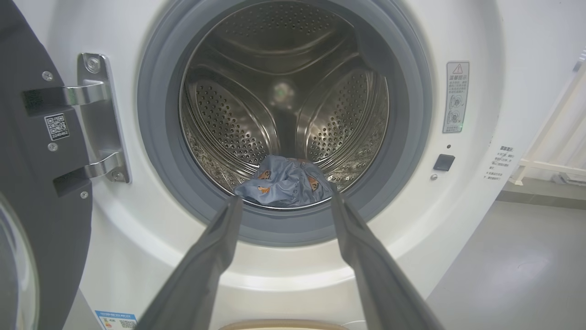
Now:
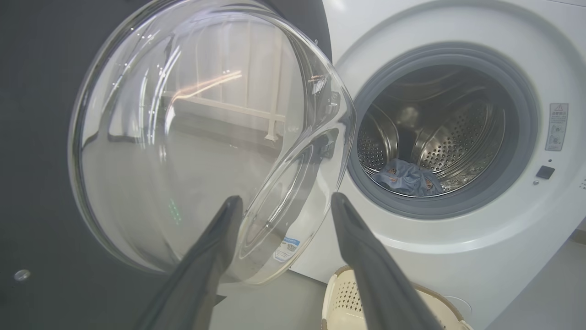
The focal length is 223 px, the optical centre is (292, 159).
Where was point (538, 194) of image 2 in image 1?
[436, 193]
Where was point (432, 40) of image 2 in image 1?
out of view
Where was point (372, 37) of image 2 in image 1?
out of view
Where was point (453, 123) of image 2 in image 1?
[335, 99]
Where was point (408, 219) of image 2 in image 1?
[285, 251]
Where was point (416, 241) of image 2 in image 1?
[302, 274]
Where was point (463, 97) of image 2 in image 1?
[341, 67]
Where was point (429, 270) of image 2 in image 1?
[323, 305]
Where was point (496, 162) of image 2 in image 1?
[383, 154]
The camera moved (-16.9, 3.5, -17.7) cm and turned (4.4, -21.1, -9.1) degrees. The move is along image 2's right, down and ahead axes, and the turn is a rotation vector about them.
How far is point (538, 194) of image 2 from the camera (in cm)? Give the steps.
Same point in image 1: (436, 193)
Lens distortion: too large to triangulate
Depth by eye ≈ 38.0 cm
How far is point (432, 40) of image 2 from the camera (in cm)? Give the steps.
Same point in image 1: out of view, so can't triangulate
Depth by eye ≈ 35.0 cm
